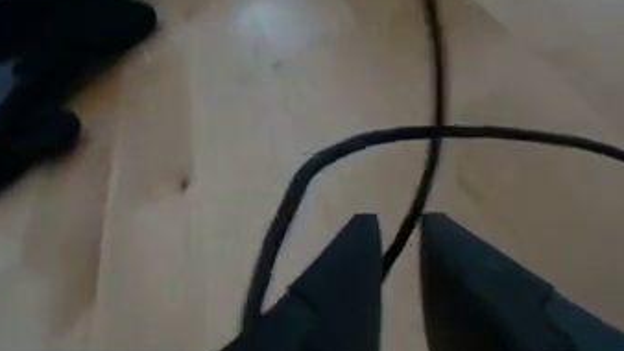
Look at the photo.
what is the distance from camera to the surface at (124,220) minus the distance to the surface at (373,268)
Give it in centimeters.

15.9

I'd like the distance from the camera to the surface at (168,154). Give it in centimeters.

25.8

The surface at (405,61) or the surface at (211,320): which one is farther away from the camera?

surface at (405,61)

What depth does the camera see the surface at (229,281) at in centimeters?

19.0

Depth of the surface at (373,106) from the viewer in centimeters?

21.3

